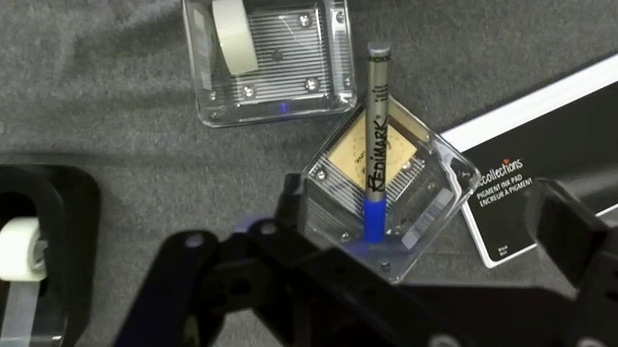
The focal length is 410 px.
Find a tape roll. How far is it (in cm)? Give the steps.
Location: (227, 7)
Endpoints: (218, 39), (250, 31)
Size in the image = √((250 − 218)² + (39 − 31)²) = 33 px
Physical size ≈ 2.1 cm
Distance = focal length × physical size / size in the image = 410 × 2.1 / 33 = 26.1 cm
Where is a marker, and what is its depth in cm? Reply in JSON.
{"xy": [380, 53], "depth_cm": 23.6}
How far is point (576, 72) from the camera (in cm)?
35.9
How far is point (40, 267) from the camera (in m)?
0.28
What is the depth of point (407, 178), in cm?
34.1
